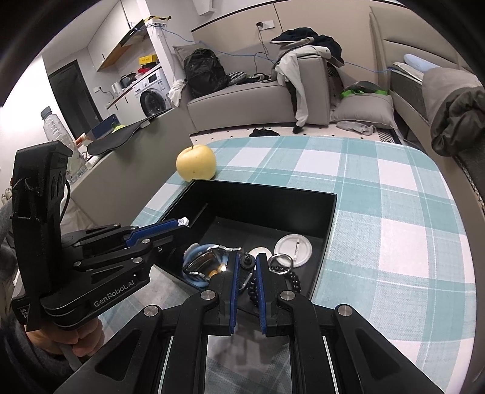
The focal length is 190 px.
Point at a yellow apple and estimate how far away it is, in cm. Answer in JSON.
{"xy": [196, 162], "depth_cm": 30.0}
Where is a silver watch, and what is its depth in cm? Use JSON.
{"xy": [209, 261], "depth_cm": 20.5}
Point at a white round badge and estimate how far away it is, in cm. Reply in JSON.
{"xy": [292, 245], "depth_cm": 20.3}
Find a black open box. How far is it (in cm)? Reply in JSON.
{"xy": [261, 197], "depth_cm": 19.5}
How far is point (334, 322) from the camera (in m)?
0.060
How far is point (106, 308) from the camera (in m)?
0.076
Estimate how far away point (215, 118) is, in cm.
139.5
